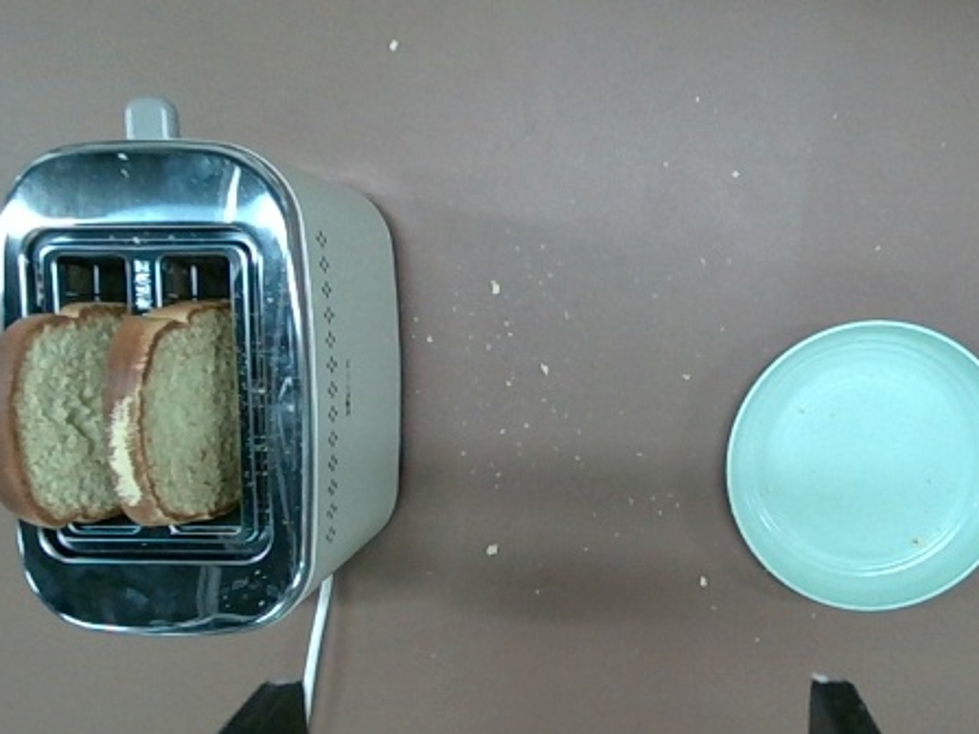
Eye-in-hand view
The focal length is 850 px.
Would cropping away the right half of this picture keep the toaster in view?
yes
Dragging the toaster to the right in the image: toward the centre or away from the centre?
toward the centre
